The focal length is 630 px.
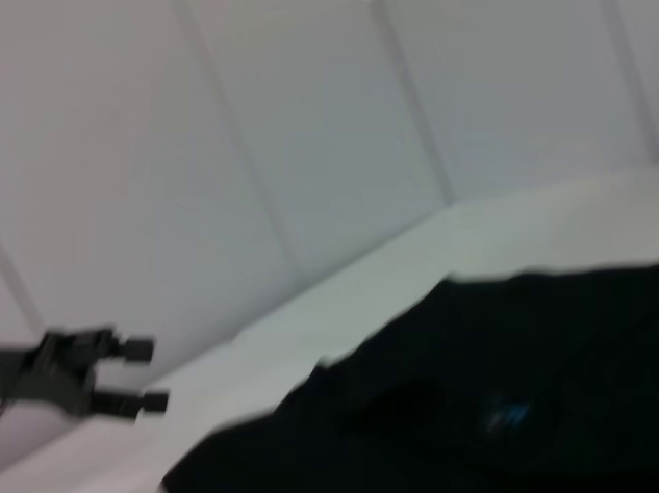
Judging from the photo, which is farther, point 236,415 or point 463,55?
point 463,55

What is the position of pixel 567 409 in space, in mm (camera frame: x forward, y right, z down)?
(395, 149, 102)

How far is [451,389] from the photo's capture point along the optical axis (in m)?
0.469

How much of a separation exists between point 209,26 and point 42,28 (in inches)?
9.50

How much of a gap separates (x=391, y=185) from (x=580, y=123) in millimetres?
334

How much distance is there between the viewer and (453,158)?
1.233 meters

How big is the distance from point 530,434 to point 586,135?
30.26 inches

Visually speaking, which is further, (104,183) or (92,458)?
(104,183)

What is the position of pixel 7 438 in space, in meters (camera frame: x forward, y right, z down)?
(0.777, -0.391, 0.234)

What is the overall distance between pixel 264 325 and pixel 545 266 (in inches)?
15.46

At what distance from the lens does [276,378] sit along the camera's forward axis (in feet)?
2.183

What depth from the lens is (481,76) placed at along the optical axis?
1.114 metres

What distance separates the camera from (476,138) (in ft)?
3.872

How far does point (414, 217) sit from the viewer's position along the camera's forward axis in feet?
3.928

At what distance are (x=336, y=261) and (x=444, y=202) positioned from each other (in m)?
0.290

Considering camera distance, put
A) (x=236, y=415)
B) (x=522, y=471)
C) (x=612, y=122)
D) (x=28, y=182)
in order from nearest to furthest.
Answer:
(x=522, y=471), (x=236, y=415), (x=28, y=182), (x=612, y=122)

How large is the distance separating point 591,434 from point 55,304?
678mm

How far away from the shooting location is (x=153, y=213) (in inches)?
35.34

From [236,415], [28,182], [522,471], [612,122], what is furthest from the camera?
[612,122]

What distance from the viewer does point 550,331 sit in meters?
0.504

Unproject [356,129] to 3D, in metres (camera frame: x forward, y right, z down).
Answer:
(1.121, 0.048, -0.208)

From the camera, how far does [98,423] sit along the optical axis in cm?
74.2

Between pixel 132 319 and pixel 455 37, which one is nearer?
pixel 132 319
